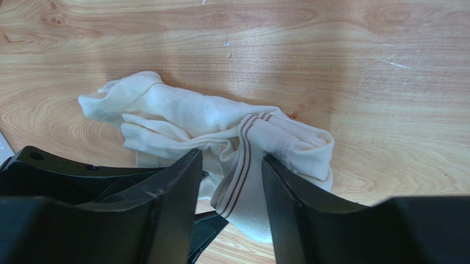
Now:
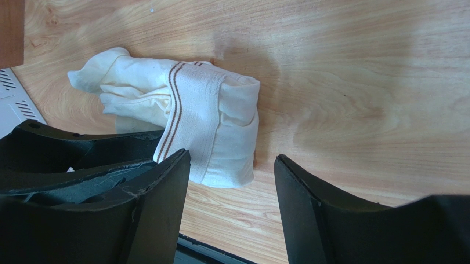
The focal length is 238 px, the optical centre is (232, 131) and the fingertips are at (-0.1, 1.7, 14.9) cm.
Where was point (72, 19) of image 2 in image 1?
[90, 25]
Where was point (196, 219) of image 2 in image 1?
[211, 261]
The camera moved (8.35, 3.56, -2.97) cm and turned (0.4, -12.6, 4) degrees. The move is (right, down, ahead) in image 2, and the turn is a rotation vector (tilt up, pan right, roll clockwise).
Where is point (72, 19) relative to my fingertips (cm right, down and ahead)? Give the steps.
Match in image 1: (90, 25)
Lens distortion: small
Without the rotation = (90, 25) rotated by (-0.4, 12.6, -4) degrees = (148, 45)
Shift in x = 148 - 72 = 76 px
Pixels from centre = 148 - 232 = -84 px
Depth = (focal length · move right - pixels from centre · move ahead) / shift = (238 · 8.35 - (-84) · (-2.97)) / 76 = (1987.3 - 249.48) / 76 = 1737.82 / 76 = 22.9 cm
Right of the camera ≈ -15.6 cm
Down from the camera ≈ -10.9 cm
From the fingertips = (right, down, depth) - fingertips = (-15.6, -10.9, 22.9) - (-0.1, 1.7, 14.9) = (-15.5, -12.6, 8.0) cm
Between the fingers? no
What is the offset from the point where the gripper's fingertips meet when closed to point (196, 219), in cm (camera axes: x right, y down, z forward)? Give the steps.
Match in image 1: (211, 261)
Lens distortion: small
Without the rotation = (211, 261) rotated by (-0.4, 12.6, -4) degrees = (273, 264)
Shift in x = 273 - 196 = 77 px
Pixels from centre = 273 - 232 = 41 px
Depth = (focal length · move right - pixels from centre · move ahead) / shift = (238 · 8.35 - 41 · (-2.97)) / 77 = (1987.3 - (-121.77)) / 77 = 2109.07 / 77 = 27.4 cm
Right of the camera ≈ -4.1 cm
Down from the camera ≈ 10.3 cm
From the fingertips = (right, down, depth) - fingertips = (-4.1, 10.3, 27.4) - (-0.1, 1.7, 14.9) = (-4.0, 8.6, 12.5) cm
Between the fingers? no
